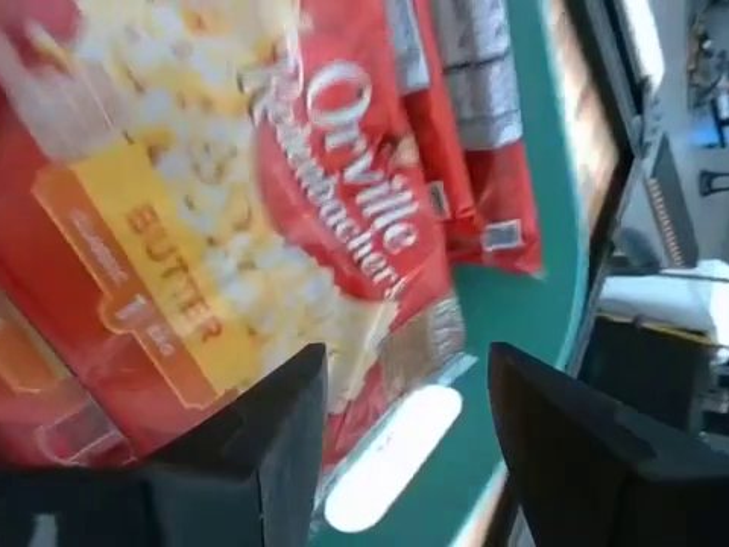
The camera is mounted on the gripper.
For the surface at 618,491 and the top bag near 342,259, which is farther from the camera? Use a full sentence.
Comparing the surface at 618,491 with the top bag near 342,259, the object at greater depth is the top bag near 342,259.
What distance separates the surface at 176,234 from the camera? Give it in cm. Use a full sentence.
The surface at 176,234 lies at roughly 10.6 centimetres from the camera.
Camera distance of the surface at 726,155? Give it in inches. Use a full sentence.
The surface at 726,155 appears at a camera distance of 160.7 inches.
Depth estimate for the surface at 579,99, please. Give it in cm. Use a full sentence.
In camera coordinates, the surface at 579,99 has a depth of 44.2 centimetres.
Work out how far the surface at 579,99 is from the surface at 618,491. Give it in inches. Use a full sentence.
The straight-line distance between the surface at 579,99 and the surface at 618,491 is 17.9 inches.
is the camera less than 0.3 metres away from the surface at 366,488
yep
